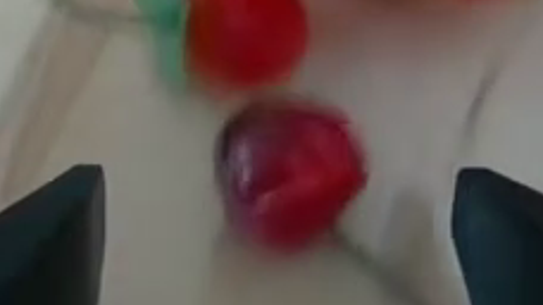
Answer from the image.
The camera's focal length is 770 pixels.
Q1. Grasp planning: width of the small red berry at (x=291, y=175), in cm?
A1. 2.3 cm.

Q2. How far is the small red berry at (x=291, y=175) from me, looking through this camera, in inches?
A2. 4.5 in.

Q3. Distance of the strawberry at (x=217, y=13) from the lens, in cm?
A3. 12.4 cm.

